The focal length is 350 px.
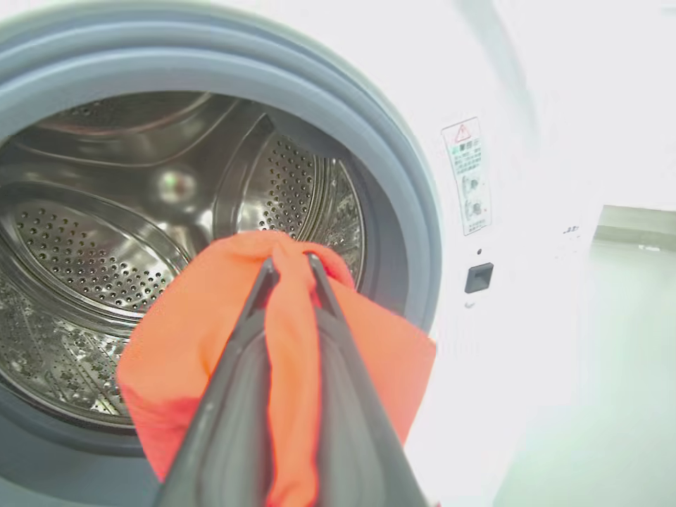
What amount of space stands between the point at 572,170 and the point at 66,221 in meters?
0.602

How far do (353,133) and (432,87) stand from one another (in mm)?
53

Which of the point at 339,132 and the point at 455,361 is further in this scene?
the point at 455,361

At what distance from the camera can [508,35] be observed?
0.184 meters

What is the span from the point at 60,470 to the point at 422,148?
1.068 feet

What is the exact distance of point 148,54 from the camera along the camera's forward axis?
0.129m

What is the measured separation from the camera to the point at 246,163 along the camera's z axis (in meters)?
0.550

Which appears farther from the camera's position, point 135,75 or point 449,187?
point 449,187

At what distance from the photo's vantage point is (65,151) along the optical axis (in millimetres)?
422

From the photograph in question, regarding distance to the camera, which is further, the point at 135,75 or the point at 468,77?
the point at 468,77

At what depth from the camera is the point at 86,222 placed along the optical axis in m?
0.478

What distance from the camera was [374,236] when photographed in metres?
0.283

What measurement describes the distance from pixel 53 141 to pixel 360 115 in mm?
458

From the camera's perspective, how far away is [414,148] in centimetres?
21.0

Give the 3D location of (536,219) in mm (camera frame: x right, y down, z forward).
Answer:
(140, -24, 261)

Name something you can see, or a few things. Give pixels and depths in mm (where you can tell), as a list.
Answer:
- steel drum (82, 267): 504 mm
- fabric (181, 351)

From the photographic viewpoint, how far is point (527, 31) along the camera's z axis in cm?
18.5

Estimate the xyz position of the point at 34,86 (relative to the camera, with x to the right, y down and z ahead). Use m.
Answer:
(-0.118, -0.065, 0.118)
